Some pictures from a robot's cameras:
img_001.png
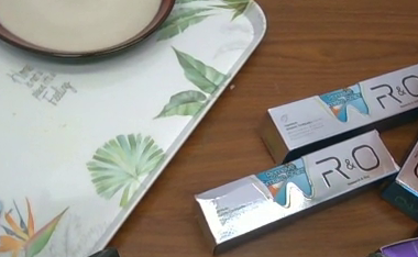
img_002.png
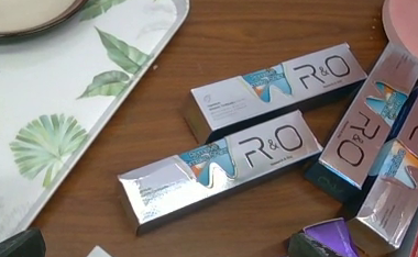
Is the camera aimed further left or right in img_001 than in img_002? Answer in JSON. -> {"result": "left"}
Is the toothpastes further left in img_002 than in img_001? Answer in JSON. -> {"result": "yes"}
